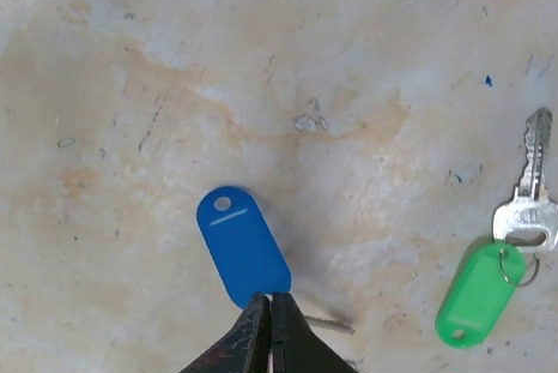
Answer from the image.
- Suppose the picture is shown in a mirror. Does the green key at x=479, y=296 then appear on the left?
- yes
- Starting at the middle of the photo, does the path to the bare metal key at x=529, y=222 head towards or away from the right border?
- towards
